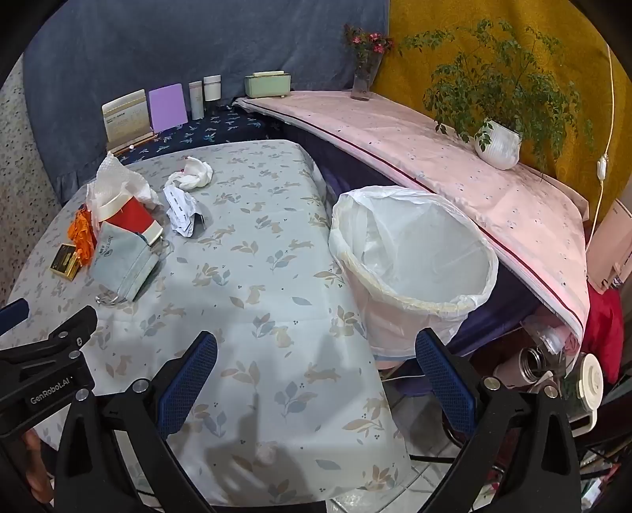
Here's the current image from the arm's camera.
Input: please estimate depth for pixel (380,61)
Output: 88.5 centimetres
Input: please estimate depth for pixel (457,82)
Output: 43.6 centimetres
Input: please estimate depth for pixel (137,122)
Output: 69.3 centimetres
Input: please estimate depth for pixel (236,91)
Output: 90.2 centimetres
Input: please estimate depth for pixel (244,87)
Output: 90.4 centimetres
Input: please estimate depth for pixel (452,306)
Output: 23.0 centimetres
